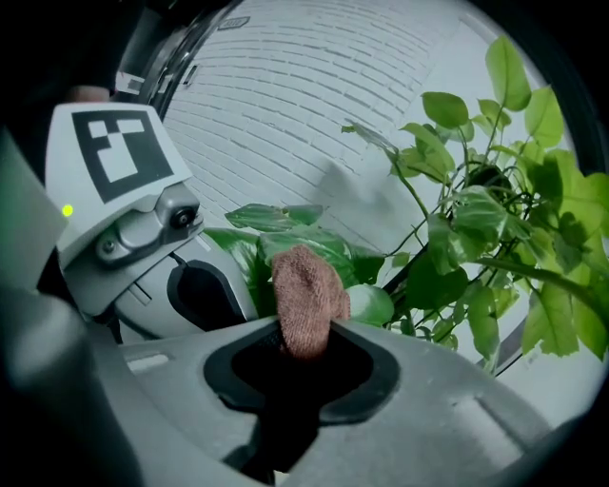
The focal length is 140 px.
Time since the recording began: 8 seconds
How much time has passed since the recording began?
8 seconds have passed since the recording began.

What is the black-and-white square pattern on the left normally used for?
It is normally used as a marker that cameras can detect to track position and orientation.

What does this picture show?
A grey and black gripper holds a reddish-brown, fabric-like item, with a leafy green plant and a white brick wall behind it.

Distance between the cloth near x=307, y=299 and the point at x=262, y=136 please
Use inches.
That's roughly 26.7 inches.

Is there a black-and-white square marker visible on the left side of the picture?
Yes, there is.

Along the viewing direction, how far away is the cloth near x=307, y=299 (inches)?
That's 3.3 inches.

